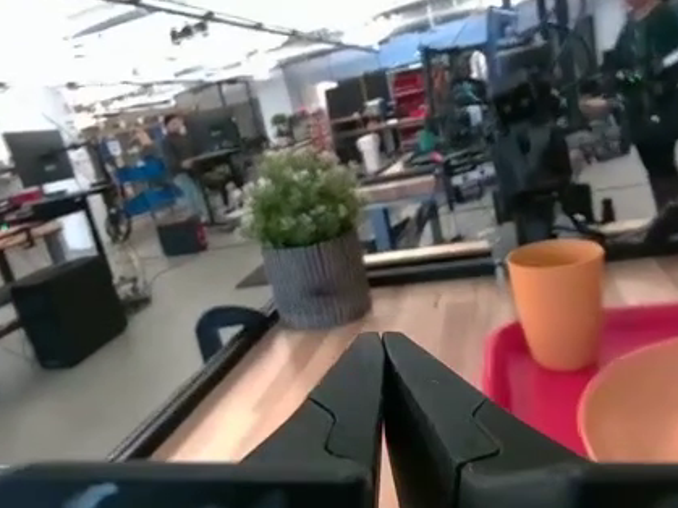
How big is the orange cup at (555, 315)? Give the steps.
Actual span ≈ 11.8 cm
Opposite edges: (555, 240), (555, 369)
Apparent span = 369 − 240 = 129 px
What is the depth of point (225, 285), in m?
4.276
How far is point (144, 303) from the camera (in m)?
4.332
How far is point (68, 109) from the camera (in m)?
5.005
